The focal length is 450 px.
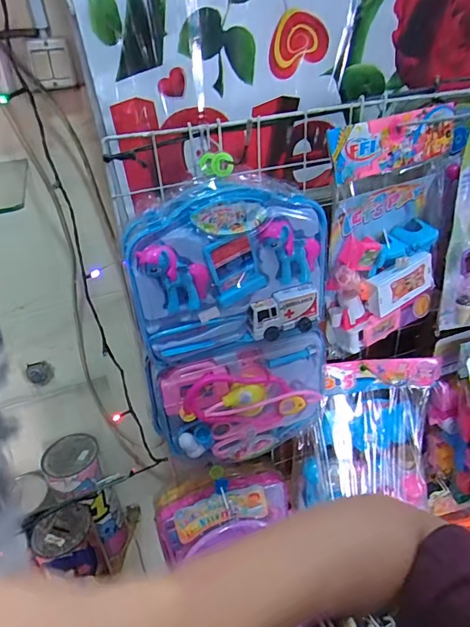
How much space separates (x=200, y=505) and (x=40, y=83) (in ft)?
2.041

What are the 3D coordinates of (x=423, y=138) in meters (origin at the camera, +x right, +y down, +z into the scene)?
(0.216, -0.200, 0.513)

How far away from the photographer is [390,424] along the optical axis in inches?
28.02

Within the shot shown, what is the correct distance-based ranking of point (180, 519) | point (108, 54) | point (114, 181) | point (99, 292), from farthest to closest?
1. point (99, 292)
2. point (180, 519)
3. point (114, 181)
4. point (108, 54)

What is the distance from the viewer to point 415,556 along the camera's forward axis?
28.4 centimetres

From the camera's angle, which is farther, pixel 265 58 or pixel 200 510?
pixel 200 510

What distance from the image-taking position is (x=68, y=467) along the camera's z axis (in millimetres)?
830

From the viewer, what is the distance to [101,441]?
34.90 inches

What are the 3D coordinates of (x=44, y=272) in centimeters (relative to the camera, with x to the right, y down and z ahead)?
(-31.0, -6.7, 72.9)

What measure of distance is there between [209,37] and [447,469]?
0.749 meters

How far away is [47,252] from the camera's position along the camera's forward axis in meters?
0.718

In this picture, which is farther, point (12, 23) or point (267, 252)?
point (12, 23)

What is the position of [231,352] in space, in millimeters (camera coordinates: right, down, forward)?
(-5, 47, 535)

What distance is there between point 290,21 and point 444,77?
0.224m

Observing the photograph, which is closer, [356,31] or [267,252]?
[267,252]

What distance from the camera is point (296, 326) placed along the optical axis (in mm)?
517

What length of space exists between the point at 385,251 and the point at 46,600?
477 mm

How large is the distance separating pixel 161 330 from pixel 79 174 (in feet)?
1.085

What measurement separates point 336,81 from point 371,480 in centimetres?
60.6

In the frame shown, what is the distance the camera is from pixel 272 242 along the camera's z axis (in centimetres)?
47.1

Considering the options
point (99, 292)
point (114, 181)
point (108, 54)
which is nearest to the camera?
point (108, 54)

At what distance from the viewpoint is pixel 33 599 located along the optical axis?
168mm

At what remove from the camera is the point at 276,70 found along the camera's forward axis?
0.542 metres
